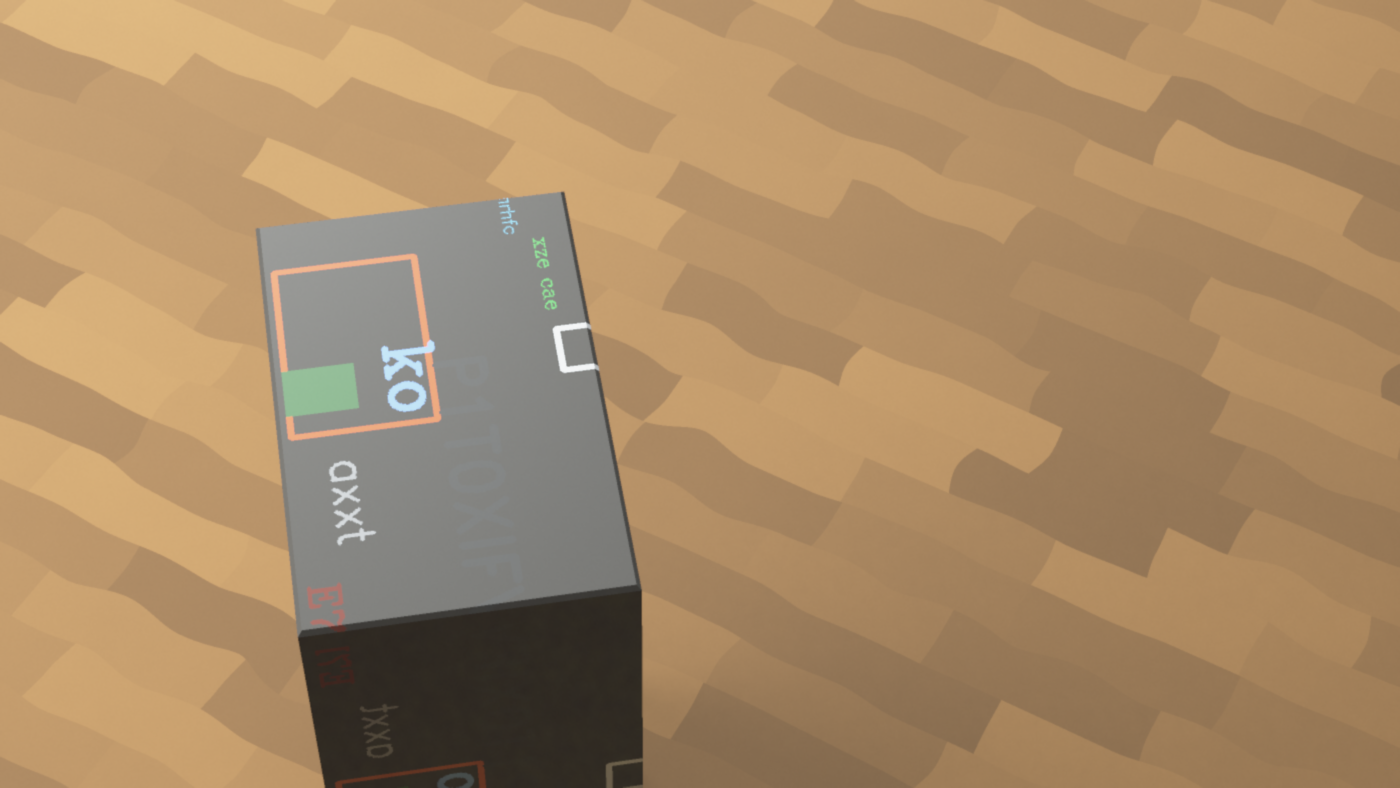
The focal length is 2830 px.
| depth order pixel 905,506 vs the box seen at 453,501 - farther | pixel 905,506 |
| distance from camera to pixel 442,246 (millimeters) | 515 |
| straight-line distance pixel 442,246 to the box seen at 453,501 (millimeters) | 57 |
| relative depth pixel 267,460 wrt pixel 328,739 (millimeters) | 205 |
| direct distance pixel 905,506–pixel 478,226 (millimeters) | 202 |
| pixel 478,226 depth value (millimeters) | 518 |
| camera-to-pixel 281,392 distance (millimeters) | 494 |
